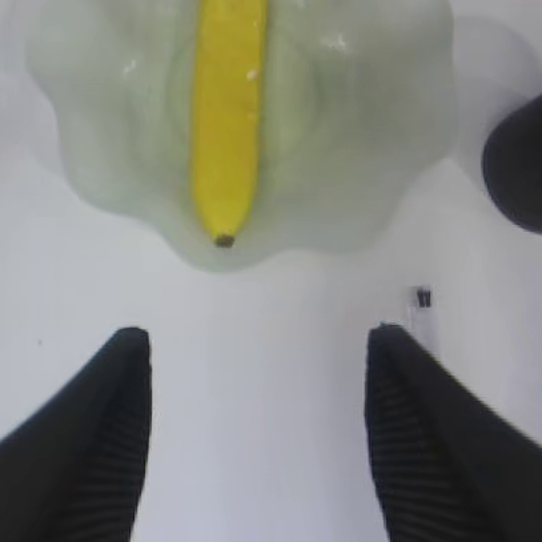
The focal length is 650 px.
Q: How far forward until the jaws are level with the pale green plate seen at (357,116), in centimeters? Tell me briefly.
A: 26.5 centimeters or so.
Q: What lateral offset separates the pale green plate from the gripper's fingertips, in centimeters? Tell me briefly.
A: Best guess: 5.9 centimeters to the right.
